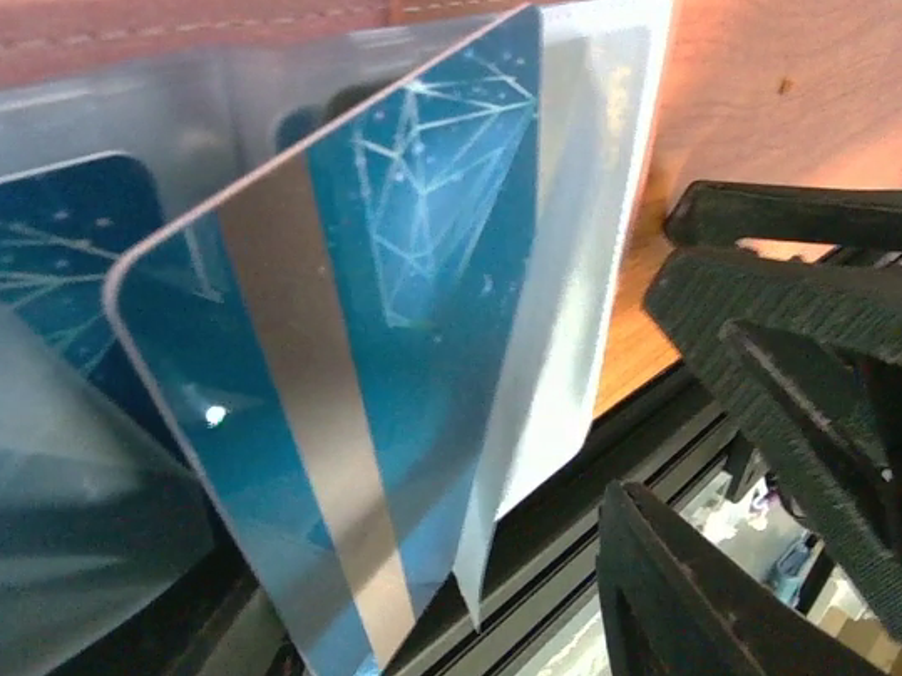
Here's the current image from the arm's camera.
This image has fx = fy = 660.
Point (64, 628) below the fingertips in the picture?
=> yes
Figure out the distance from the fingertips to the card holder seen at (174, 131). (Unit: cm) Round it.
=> approximately 7 centimeters
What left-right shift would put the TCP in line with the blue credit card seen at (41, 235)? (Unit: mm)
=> 35 millimeters left
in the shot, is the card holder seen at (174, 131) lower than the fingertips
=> no
